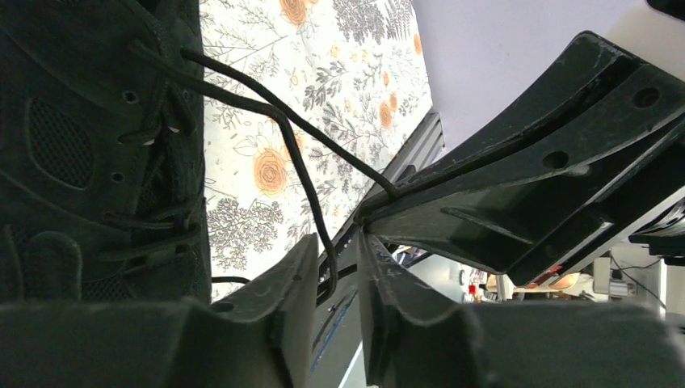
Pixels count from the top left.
- What distance lies between the black shoe seen at (103, 162) and the tips of the gripper? Give it in m. Number only.
= 0.092
